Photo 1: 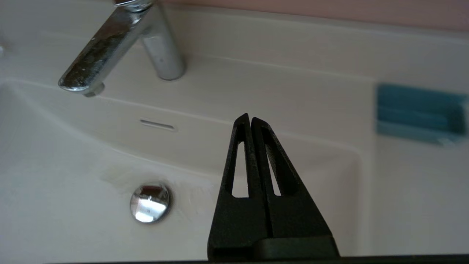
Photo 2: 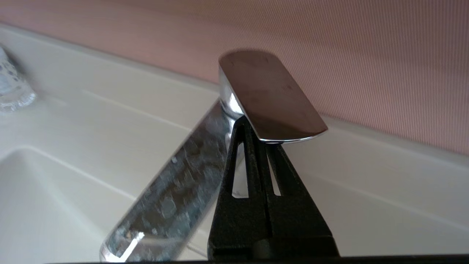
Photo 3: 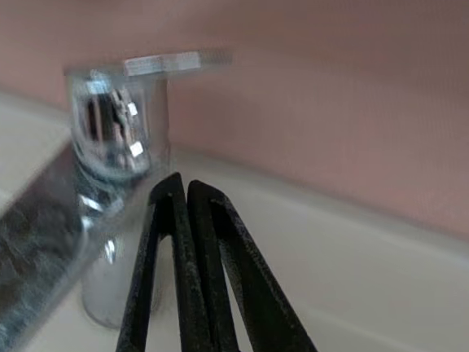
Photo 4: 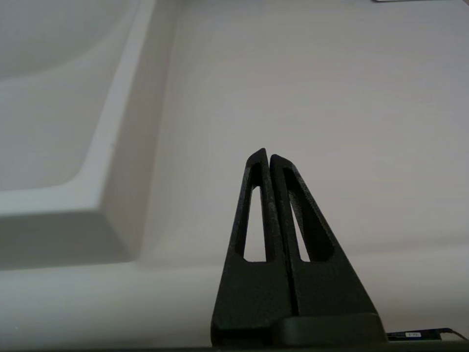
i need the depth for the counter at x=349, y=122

In this image, the depth of the counter at x=349, y=122 is roughly 11.0 inches.

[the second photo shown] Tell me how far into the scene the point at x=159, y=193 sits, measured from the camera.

In camera coordinates, the point at x=159, y=193 has a depth of 4.8 inches.

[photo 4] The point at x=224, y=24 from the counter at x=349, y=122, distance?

Going straight from the point at x=224, y=24 to the counter at x=349, y=122 covers 9.0 inches.

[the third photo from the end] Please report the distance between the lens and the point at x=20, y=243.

From the lens, the point at x=20, y=243 is about 12.3 inches away.

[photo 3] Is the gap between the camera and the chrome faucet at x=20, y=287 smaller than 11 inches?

Yes

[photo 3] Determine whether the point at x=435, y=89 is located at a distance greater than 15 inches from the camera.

No

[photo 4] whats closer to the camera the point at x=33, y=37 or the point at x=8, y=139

Between the point at x=33, y=37 and the point at x=8, y=139, the one closer to the camera is the point at x=8, y=139.

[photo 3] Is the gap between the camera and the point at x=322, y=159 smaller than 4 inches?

No

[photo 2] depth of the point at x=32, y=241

The z-distance from the camera to the point at x=32, y=241 is 12.4 inches.

